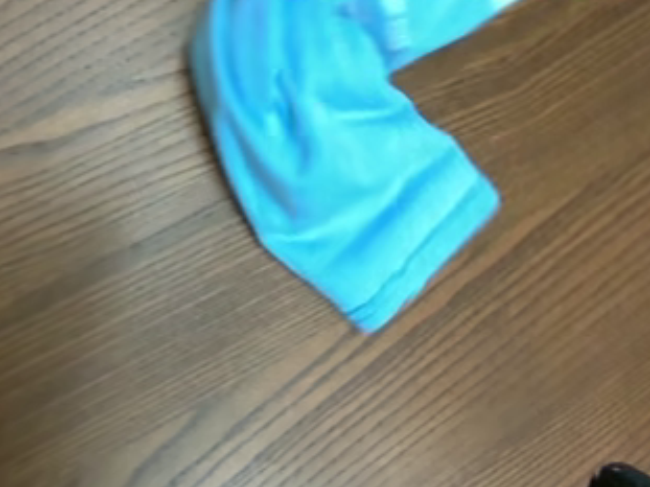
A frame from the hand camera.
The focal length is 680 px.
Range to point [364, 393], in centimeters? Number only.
38
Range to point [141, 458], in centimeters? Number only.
34
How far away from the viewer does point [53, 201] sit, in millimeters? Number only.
319
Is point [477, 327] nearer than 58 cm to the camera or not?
Yes.
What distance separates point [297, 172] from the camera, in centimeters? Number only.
34
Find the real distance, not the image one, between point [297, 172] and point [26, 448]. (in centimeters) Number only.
19
